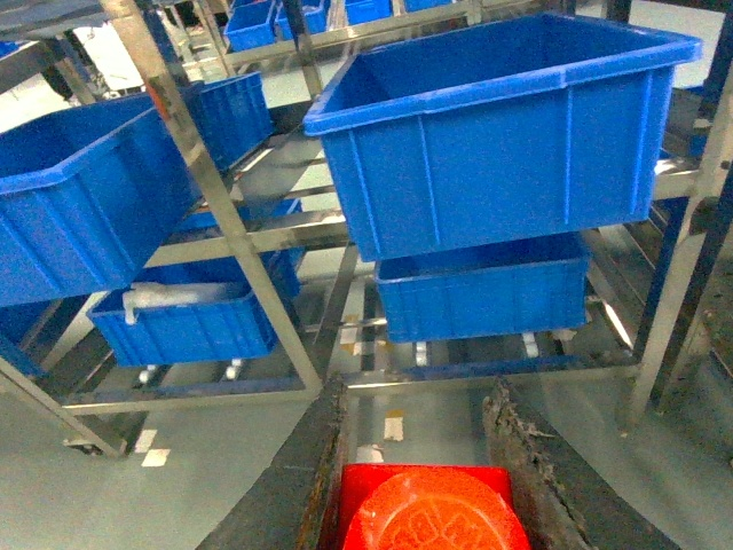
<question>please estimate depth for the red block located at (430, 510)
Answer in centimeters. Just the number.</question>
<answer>7.2</answer>
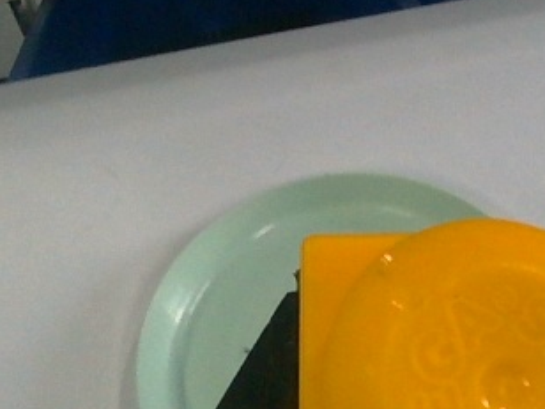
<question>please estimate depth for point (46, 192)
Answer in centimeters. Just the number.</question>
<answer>42.2</answer>
